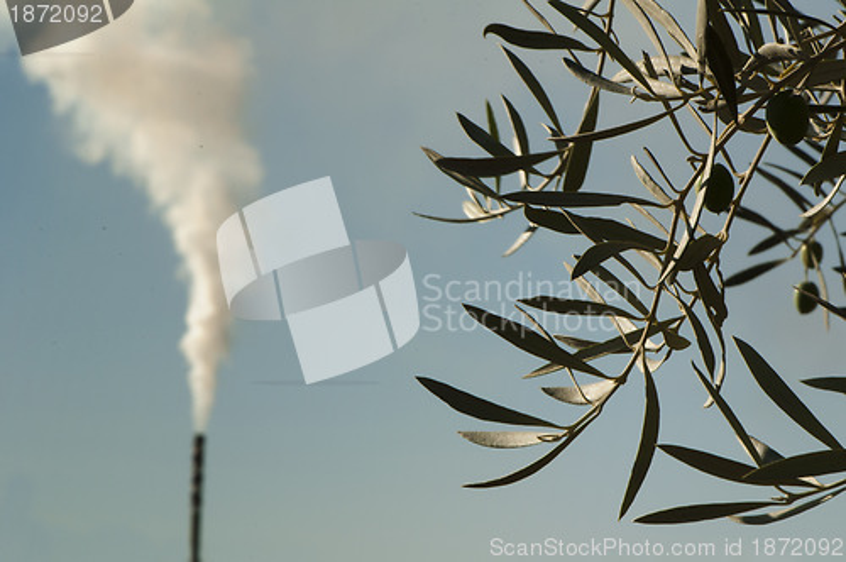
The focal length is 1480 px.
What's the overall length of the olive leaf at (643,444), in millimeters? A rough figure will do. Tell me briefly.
55 millimetres.
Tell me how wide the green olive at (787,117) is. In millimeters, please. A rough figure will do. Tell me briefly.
Approximately 15 millimetres.
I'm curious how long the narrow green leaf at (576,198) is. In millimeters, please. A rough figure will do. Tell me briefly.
Roughly 57 millimetres.
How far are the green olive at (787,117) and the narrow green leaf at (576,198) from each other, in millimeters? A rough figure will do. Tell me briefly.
About 81 millimetres apart.
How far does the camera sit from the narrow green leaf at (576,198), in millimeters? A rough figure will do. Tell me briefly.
537 millimetres or so.
